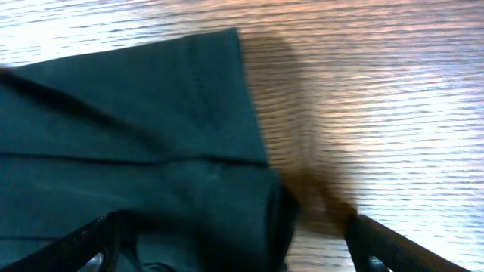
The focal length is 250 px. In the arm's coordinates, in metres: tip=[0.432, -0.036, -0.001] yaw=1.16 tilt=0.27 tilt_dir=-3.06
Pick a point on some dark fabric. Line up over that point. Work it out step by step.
Dark fabric: pixel (130, 134)
Going straight down, the gripper lands at: (241, 215)
Error right in the image ≈ -0.049 m
Error up in the image ≈ 0.032 m
Image right, in the arm's axes = (cos(yaw), sin(yaw)) = (cos(1.16), sin(1.16)) = (0.399, 0.917)
Image up, in the arm's axes = (-sin(yaw), cos(yaw)) = (-0.917, 0.399)
Move = error right · image right + error up · image up = -0.049 · (0.399, 0.917) + 0.032 · (-0.917, 0.399) = (-0.049, -0.032) m
Goal = tip + move = (0.432, -0.036) + (-0.049, -0.032) = (0.383, -0.068) m
Distance to move = √((-0.049)² + (-0.032)²) = 0.059 m
Already lined up (within 0.02 m)? 0.059 ≥ 0.02, so no
